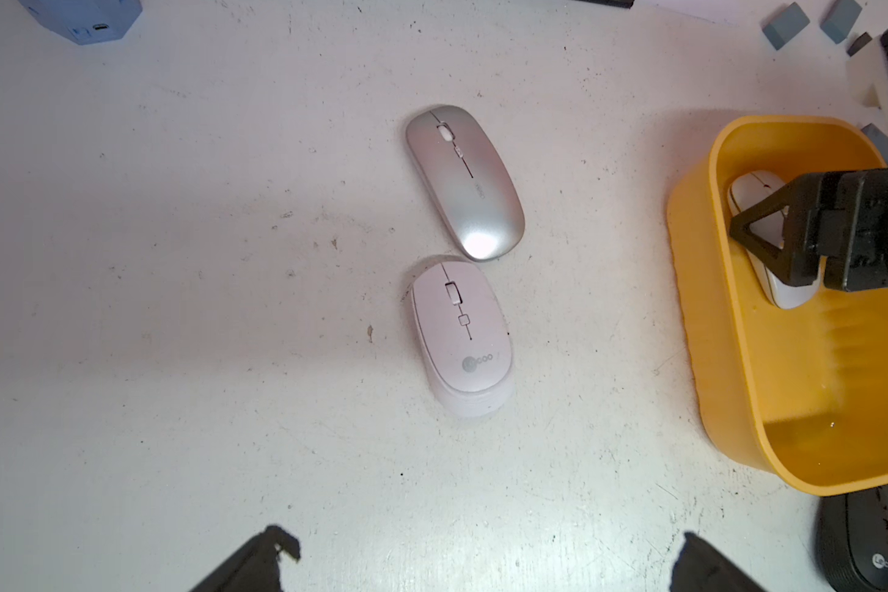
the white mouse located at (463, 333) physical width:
0.056 m.
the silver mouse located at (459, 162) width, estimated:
0.058 m.
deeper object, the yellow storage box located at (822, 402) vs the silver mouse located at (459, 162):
The yellow storage box.
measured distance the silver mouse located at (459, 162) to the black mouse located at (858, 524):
0.394 m.
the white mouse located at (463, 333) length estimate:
0.099 m.
